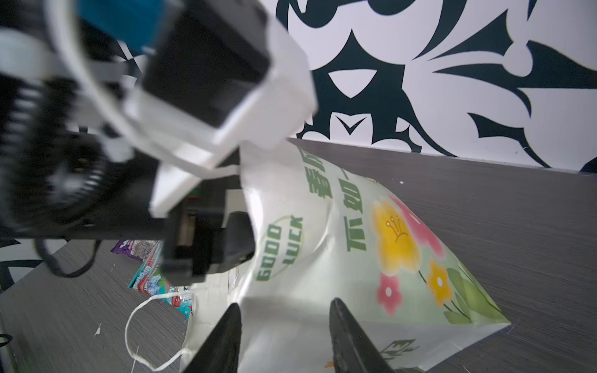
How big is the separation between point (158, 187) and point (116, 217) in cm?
2.9

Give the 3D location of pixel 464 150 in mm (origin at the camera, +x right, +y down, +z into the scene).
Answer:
(413, -82, 478)

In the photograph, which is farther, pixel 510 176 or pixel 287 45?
pixel 510 176

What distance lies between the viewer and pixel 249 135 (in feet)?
0.235

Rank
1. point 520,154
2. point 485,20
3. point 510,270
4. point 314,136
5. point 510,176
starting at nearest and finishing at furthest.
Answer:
point 510,270 < point 485,20 < point 510,176 < point 520,154 < point 314,136

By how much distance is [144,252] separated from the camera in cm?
42.2

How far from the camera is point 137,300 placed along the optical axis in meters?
0.382

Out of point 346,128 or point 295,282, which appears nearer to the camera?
point 295,282

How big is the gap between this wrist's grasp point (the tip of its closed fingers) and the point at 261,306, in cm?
2.0

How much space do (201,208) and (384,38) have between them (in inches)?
20.27

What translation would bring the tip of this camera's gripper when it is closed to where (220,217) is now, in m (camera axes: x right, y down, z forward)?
(-0.034, -0.036, 0.018)

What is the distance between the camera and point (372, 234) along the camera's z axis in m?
0.144

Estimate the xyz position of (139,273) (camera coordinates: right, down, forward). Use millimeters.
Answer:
(-268, 145, 383)

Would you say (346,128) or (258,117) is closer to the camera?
(258,117)

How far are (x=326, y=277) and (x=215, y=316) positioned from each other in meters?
0.251

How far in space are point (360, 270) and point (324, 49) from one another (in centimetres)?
53.1

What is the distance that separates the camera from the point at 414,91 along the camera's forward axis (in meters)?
0.465

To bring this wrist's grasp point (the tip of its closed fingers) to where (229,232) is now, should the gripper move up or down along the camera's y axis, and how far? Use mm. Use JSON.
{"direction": "up", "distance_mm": 29}

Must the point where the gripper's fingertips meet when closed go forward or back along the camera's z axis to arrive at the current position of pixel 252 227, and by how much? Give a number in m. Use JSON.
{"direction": "forward", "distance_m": 0.019}

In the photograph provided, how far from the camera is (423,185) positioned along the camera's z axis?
0.431 m

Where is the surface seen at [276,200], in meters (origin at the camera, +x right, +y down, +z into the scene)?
(-0.004, 0.006, 0.110)

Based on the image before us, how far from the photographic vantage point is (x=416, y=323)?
146 mm

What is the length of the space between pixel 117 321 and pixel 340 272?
0.436 metres

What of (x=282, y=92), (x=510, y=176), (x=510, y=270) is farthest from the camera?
(x=510, y=176)

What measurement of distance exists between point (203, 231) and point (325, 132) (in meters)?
0.584

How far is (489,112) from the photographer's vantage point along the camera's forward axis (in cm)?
42.0

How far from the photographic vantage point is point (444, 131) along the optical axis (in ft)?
1.569
